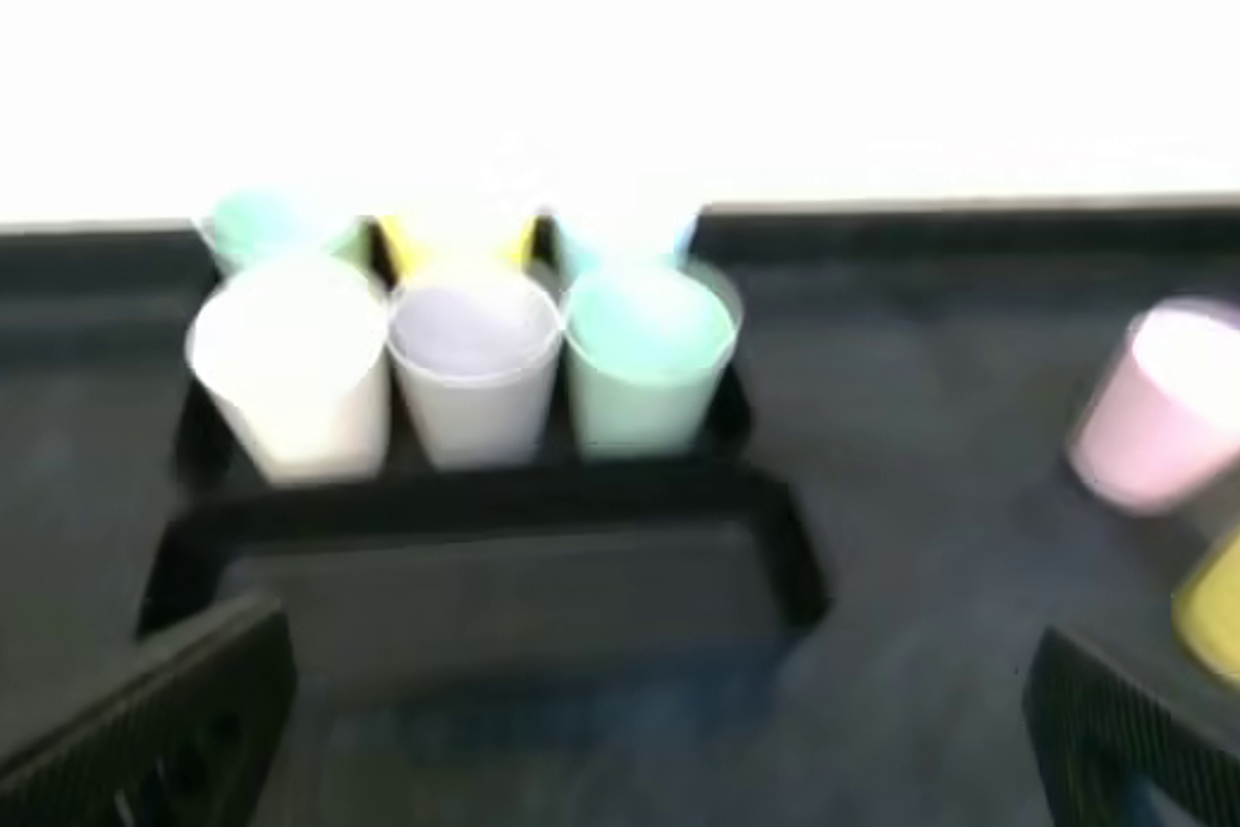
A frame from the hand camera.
the white racked cup near column 287, row 333 width across (centimetres) = 7.2
farther of the white racked cup near column 287, row 333 and the pink cup near column 1212, row 383 = pink cup
measured depth of the black tray near column 457, row 579 (centimetres) = 34.3
